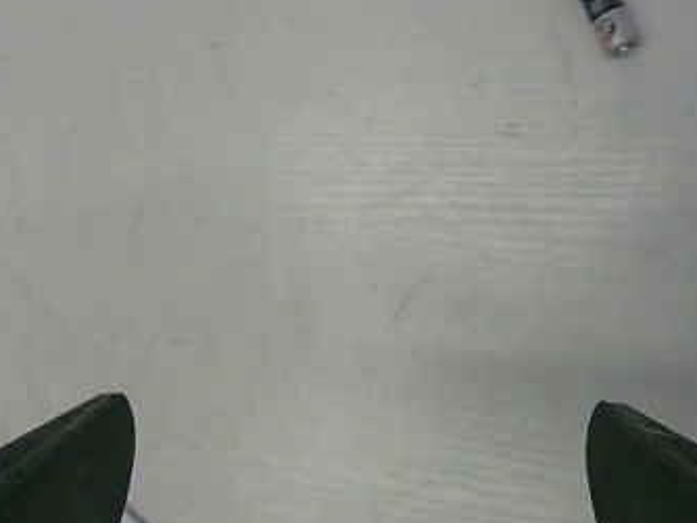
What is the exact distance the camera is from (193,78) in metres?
0.27

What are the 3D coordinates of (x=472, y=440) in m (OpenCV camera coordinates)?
(0.037, 0.054, 0.242)

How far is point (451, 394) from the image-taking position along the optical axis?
9.60 inches

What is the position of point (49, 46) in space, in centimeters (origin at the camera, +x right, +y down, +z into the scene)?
(-10.3, -7.4, 29.1)

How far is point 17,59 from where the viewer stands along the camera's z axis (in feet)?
0.97

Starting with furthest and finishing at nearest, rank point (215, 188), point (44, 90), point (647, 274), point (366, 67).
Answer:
1. point (44, 90)
2. point (215, 188)
3. point (366, 67)
4. point (647, 274)

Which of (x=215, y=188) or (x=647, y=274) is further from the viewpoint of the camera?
(x=215, y=188)

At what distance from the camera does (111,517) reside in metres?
0.14

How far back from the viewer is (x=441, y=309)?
244mm

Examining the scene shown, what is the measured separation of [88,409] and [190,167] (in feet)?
0.49

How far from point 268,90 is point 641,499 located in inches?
7.19

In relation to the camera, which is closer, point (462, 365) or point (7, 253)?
point (462, 365)

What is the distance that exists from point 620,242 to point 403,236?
0.06 metres

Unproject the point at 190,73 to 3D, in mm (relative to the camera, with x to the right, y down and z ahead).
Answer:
(-51, -60, 272)

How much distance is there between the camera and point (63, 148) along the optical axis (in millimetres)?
291

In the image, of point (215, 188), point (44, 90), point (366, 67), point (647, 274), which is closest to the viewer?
point (647, 274)

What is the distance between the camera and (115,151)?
0.28m

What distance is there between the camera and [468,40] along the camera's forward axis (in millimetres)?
238

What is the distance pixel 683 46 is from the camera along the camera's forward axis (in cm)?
21.8

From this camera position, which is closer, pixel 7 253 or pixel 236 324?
pixel 236 324

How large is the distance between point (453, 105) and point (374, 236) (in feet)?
0.15

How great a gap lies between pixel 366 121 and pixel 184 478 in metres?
0.14

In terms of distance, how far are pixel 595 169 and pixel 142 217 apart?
148 millimetres
